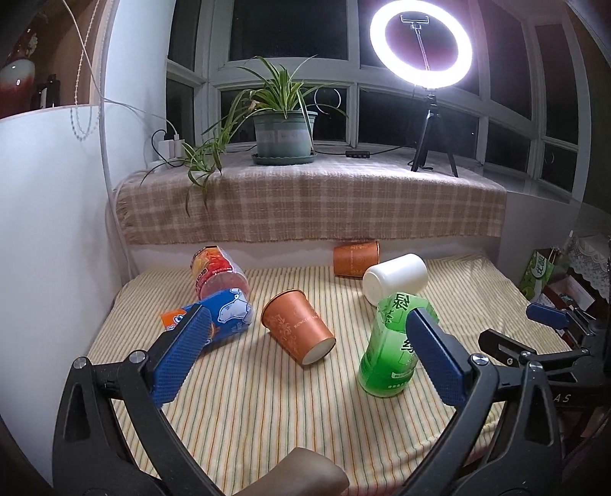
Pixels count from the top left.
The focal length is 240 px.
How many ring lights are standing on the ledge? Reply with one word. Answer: One
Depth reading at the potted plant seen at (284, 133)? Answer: 44.5 cm
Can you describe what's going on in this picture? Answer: Black robot grippers with blue pads reach over a striped cloth scattered with cups and packages, in front of a window ledge holding a leafy plant and a glowing ring light.
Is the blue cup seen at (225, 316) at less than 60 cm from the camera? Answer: yes
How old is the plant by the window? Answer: I can't tell the plant's age from a photo.
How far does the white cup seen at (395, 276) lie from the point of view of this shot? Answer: 33.5 cm
